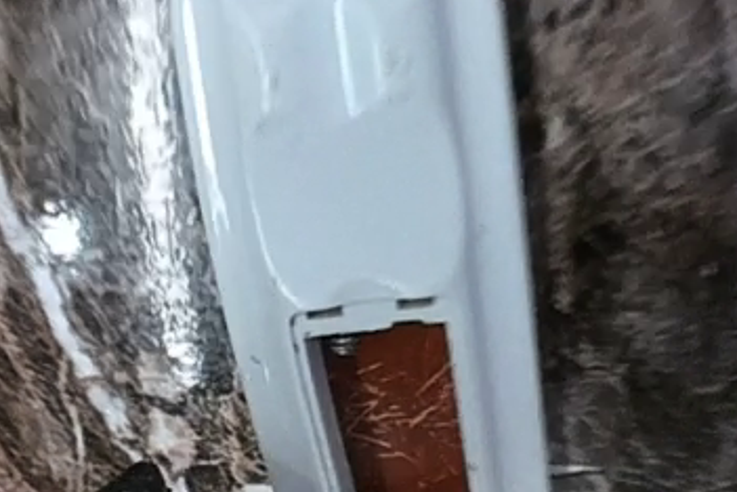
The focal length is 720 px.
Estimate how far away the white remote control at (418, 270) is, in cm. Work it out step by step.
Actual size ≈ 4.6 cm
Endpoints: (222, 294), (528, 257)
Size in pixels = √((528 − 222)² + (294 − 257)²) = 308 px
Depth = focal length × actual size ÷ size in pixels = 720 × 4.6 ÷ 308 = 10.8 cm
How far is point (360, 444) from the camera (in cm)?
11.0
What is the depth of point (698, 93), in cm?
12.1
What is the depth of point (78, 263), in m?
0.12
